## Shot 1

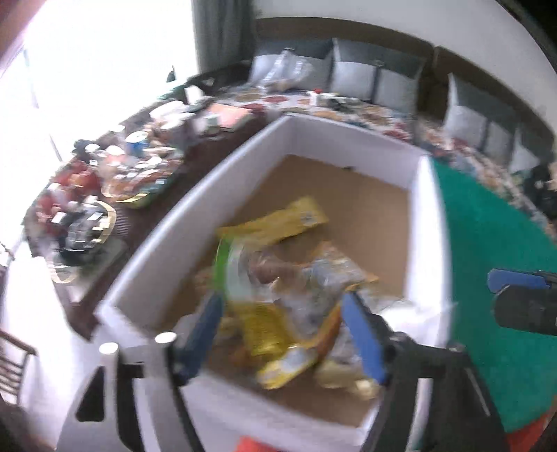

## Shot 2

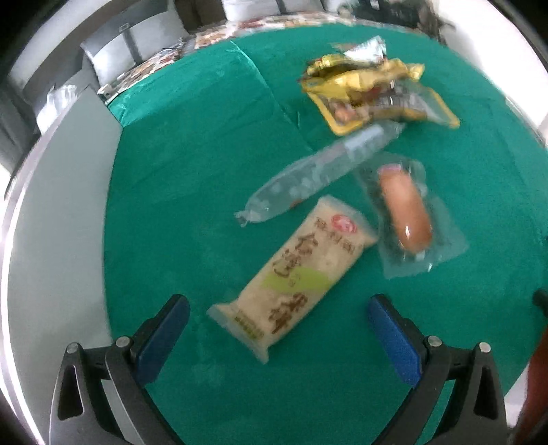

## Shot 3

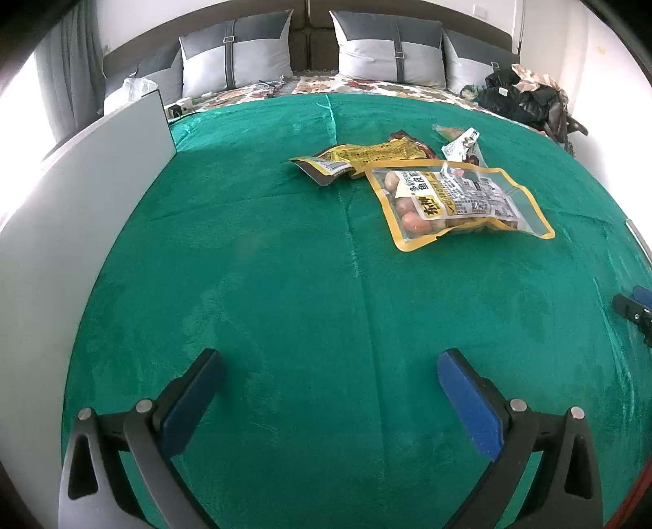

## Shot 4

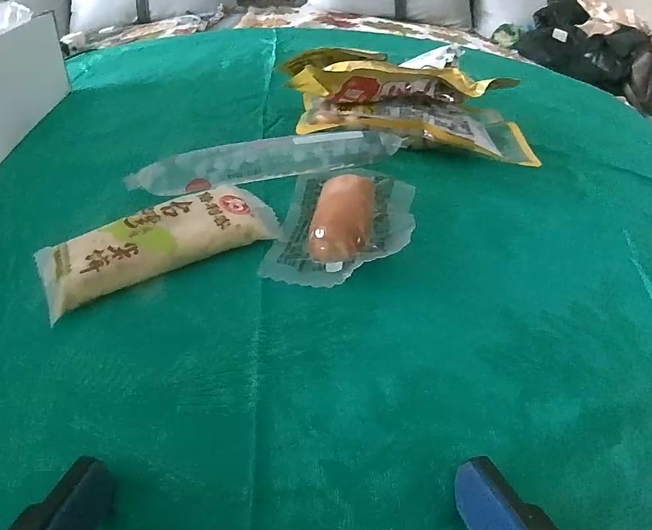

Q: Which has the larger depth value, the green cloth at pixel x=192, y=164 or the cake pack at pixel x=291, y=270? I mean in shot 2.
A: The green cloth.
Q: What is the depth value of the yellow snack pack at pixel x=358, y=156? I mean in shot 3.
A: Roughly 7.8 in.
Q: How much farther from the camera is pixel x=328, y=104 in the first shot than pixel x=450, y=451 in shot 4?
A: 30.1 in.
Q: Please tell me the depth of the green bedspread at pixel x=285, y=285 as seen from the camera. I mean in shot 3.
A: Roughly 5.4 in.
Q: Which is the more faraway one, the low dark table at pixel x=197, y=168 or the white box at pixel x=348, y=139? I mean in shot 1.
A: The low dark table.
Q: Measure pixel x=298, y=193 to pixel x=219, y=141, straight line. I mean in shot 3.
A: Roughly 7.1 in.
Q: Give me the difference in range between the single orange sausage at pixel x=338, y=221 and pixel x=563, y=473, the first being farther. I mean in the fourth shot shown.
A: Roughly 2.1 in.
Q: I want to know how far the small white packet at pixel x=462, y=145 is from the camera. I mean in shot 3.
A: Roughly 7.6 in.
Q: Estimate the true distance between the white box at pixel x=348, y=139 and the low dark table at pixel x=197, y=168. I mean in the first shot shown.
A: Roughly 14.9 in.
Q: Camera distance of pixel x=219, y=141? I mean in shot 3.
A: Roughly 10.5 in.
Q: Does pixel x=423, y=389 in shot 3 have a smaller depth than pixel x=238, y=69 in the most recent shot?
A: Yes.
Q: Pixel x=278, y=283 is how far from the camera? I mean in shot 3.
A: Roughly 5.4 in.
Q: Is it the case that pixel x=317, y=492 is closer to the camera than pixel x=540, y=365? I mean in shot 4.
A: Yes.
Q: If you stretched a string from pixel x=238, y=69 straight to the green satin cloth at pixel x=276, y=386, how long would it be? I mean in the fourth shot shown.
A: Roughly 13.2 in.
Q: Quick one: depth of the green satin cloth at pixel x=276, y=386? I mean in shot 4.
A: Roughly 4.8 in.
